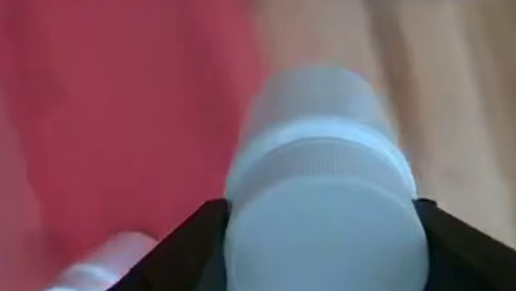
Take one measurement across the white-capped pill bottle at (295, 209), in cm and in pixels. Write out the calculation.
True size ≈ 3.0 cm
Edges: (231, 209), (415, 209)
Size in pixels = 415 − 231 = 184 px
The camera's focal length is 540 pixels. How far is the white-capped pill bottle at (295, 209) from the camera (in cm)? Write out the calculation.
Distance from the camera = focal length × true size ÷ size in pixels = 540 × 3.0 ÷ 184 = 8.8 cm
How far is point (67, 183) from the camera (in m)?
0.333
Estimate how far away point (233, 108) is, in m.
0.299
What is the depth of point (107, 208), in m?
0.329
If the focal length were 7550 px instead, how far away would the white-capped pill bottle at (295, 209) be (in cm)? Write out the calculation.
Distance from the camera = focal length × true size ÷ size in pixels = 7550 × 3.0 ÷ 184 = 123.1 cm
